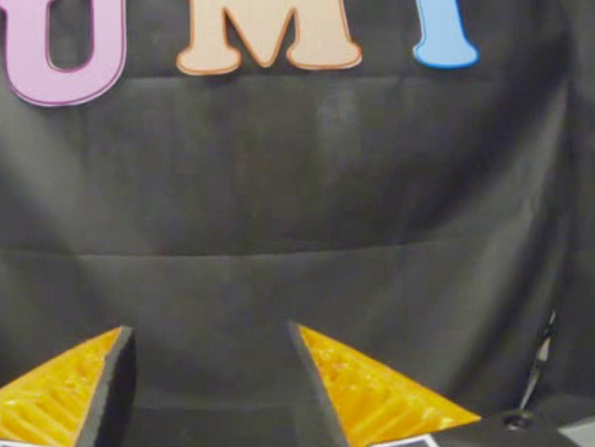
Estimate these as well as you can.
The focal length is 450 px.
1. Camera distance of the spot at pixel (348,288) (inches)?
The distance between the lens and the spot at pixel (348,288) is 32.8in.
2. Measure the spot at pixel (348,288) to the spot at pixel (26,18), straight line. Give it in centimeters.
The 3D distance between the spot at pixel (348,288) and the spot at pixel (26,18) comes to 86.7cm.
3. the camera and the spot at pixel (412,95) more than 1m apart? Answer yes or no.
No.
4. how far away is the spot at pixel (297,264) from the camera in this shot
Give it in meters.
The spot at pixel (297,264) is at a depth of 0.815m.
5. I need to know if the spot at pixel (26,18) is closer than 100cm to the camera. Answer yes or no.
Yes.
